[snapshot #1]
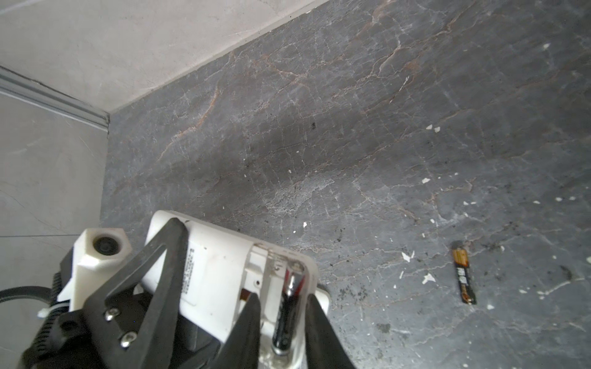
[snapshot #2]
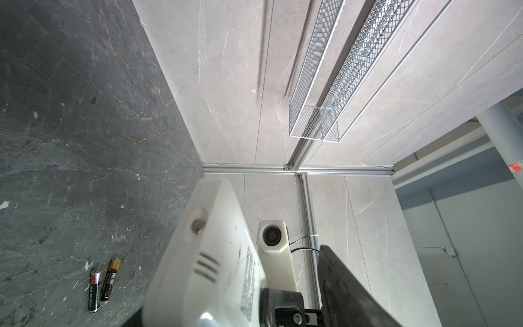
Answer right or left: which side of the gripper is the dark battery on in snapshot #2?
left
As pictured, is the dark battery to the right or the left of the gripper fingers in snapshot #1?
right
